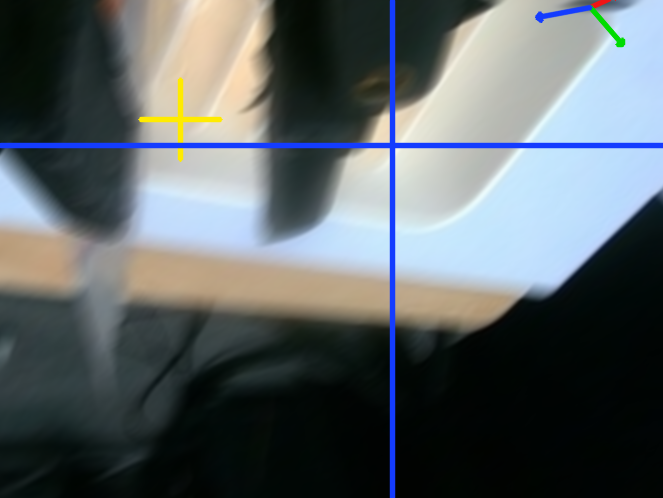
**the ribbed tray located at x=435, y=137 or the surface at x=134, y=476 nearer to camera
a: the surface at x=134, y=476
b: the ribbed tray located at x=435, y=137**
b

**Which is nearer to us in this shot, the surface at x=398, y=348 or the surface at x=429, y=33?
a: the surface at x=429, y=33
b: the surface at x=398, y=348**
a

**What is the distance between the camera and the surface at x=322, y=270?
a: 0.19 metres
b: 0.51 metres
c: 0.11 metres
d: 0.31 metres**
b

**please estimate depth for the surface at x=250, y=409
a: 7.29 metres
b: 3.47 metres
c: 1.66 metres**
c

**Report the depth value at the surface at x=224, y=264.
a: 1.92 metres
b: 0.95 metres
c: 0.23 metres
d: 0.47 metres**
d

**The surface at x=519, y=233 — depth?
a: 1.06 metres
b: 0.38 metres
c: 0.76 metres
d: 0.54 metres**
d

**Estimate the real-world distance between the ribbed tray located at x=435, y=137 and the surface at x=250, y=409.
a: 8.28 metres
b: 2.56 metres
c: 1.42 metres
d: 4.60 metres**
c

